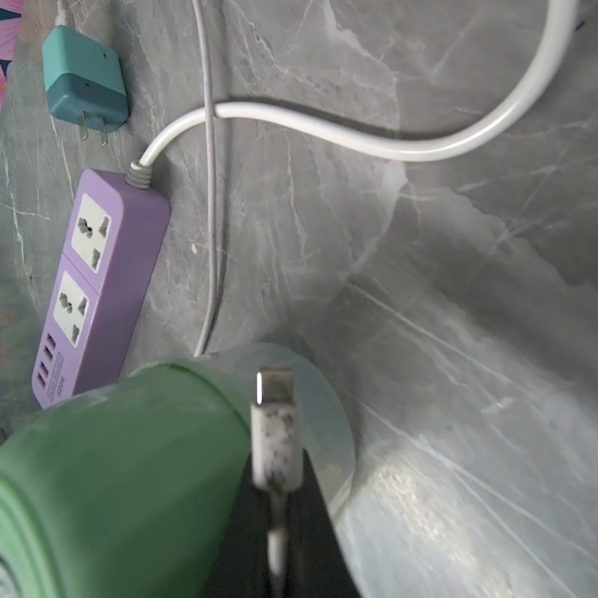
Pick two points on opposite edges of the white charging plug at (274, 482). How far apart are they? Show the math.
True size ~ 1.0 cm
Endpoints: (252, 482), (301, 482)
Size in the image = 301 - 252 = 49 px
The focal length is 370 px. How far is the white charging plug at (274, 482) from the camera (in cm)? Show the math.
Distance = focal length * true size / size in the image = 370 * 1.0 / 49 = 7.6 cm
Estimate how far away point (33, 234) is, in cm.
32.8
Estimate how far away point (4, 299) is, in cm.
36.9
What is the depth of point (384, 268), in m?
0.146
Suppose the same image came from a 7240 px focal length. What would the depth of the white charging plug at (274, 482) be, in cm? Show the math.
Distance = focal length * true size / size in the image = 7240 * 1.0 / 49 = 147.8 cm
